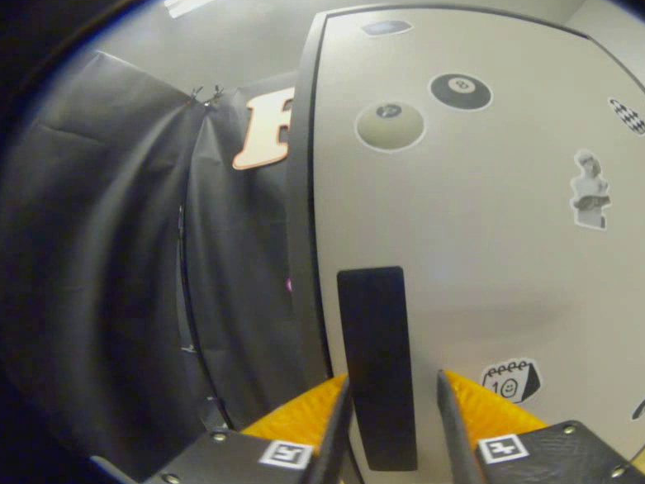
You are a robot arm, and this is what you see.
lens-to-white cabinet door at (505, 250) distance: 12.5cm
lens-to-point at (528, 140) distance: 12.8cm
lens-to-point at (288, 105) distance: 65.7cm
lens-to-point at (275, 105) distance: 67.2cm
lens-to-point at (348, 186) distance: 15.3cm
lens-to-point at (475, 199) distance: 13.3cm
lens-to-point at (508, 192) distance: 12.9cm
